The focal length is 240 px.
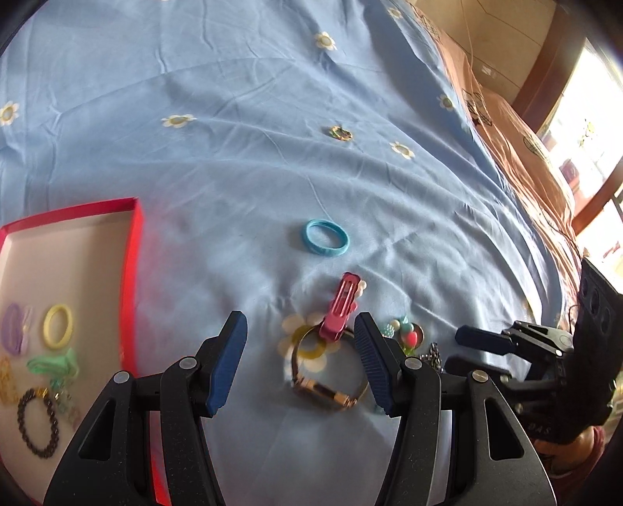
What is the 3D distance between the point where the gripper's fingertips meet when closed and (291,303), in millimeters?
45

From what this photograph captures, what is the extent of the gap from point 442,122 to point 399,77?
0.15 metres

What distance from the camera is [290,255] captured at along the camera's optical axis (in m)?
0.19

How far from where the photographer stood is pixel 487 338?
14.8 cm

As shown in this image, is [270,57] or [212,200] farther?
[270,57]

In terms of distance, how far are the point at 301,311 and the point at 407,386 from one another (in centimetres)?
11.3

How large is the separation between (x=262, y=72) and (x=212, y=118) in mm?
139

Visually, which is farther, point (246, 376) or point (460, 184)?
point (460, 184)

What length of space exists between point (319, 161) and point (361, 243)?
0.351 ft

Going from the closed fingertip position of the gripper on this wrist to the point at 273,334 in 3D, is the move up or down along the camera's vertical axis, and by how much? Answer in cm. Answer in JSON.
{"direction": "down", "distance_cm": 2.0}

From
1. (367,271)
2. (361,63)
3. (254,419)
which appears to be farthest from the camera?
(361,63)

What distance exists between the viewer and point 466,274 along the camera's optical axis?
8.64 inches

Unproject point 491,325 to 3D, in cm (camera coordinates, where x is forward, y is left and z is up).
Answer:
(18.7, -20.3, -7.3)

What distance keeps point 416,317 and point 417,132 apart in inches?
16.84

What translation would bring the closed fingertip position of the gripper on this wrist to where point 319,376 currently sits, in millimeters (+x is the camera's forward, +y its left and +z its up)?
(18, -13, -47)

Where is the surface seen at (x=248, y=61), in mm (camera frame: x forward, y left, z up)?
(296, 87, 324)

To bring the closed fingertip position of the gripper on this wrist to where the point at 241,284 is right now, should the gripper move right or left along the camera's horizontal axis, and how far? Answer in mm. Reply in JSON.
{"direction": "left", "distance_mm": 43}

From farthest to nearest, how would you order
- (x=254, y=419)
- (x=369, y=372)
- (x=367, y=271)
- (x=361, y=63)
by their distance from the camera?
(x=361, y=63) → (x=367, y=271) → (x=254, y=419) → (x=369, y=372)

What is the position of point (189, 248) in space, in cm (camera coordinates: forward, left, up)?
(17.9, 8.9, 0.6)

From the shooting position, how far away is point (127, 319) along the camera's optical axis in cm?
12.6

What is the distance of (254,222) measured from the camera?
7.94 inches

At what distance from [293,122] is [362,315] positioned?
0.29 meters

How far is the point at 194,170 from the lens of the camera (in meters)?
0.20

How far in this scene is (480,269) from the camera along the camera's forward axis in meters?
0.23

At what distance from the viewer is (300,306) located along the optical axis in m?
0.18

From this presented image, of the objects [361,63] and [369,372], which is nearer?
[369,372]

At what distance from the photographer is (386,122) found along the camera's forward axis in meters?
0.40
